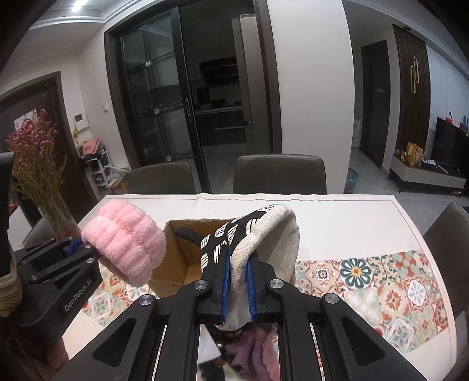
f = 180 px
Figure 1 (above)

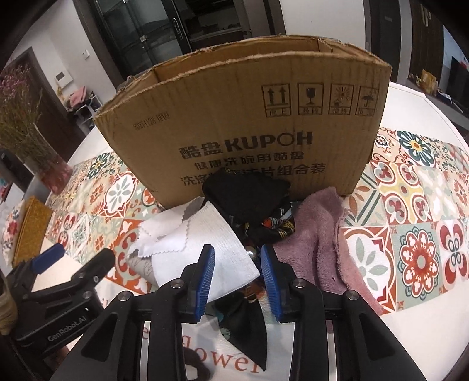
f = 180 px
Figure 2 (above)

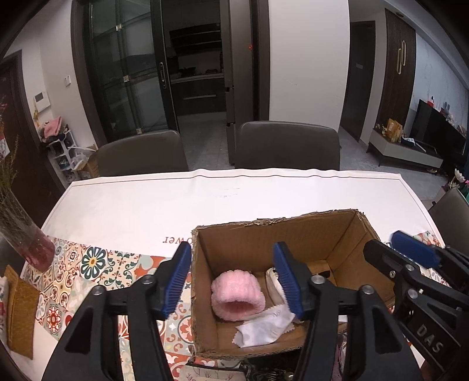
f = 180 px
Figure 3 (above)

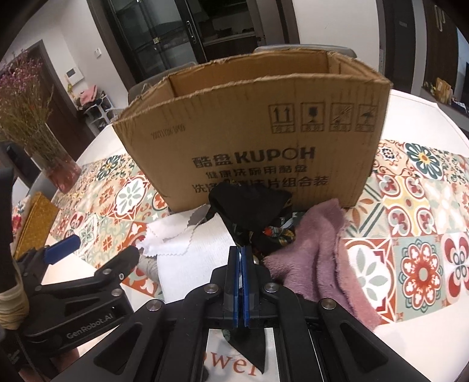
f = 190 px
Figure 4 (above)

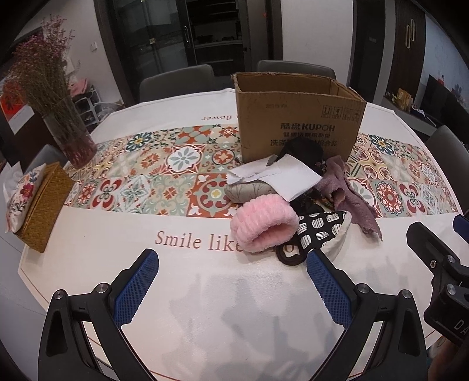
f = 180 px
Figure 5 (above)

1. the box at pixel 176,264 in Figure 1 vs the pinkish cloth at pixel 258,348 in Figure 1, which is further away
box
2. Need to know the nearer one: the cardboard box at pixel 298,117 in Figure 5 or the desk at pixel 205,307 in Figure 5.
desk
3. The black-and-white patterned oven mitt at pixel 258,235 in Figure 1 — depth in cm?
11.4
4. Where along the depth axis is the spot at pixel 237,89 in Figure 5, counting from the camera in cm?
24.4
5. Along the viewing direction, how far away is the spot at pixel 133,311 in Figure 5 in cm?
6.9
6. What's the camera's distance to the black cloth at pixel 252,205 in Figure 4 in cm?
15.6
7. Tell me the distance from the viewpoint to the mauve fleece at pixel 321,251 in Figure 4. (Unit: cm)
15.2
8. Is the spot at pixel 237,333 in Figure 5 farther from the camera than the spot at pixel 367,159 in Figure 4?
yes
